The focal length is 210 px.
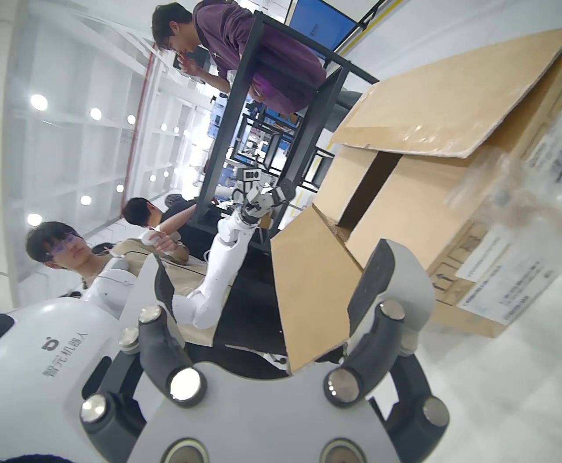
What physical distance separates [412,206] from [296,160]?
2.481 ft

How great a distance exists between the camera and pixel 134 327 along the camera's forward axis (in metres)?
0.08

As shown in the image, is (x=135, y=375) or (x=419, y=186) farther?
(x=419, y=186)

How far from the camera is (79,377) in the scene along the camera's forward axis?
0.27m

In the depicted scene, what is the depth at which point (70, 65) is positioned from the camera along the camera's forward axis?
2.76m

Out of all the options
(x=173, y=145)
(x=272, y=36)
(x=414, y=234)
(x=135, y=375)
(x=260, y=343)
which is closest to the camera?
(x=135, y=375)

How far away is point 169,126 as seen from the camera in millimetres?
4988

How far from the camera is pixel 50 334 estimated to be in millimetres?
279

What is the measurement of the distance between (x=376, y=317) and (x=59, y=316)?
438 millimetres

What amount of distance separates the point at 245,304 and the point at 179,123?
215.75 inches

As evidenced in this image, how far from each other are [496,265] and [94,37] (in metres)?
4.83

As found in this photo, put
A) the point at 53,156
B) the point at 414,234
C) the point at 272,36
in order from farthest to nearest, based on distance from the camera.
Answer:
the point at 53,156, the point at 272,36, the point at 414,234

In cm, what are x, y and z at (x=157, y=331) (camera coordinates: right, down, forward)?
(-3.9, 3.3, 7.2)

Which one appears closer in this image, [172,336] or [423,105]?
[172,336]

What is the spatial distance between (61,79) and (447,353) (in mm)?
4739

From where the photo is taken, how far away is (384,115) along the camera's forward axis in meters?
0.27

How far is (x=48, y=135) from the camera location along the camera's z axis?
2957 mm

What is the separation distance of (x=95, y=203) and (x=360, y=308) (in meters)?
5.88

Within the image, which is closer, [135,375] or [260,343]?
[135,375]

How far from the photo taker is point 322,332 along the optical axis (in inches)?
8.58

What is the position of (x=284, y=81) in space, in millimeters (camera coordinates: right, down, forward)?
(57, -675, 897)

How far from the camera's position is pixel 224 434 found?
4.8 centimetres

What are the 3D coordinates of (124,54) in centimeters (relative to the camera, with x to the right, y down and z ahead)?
(-251.8, -312.8, 335.6)
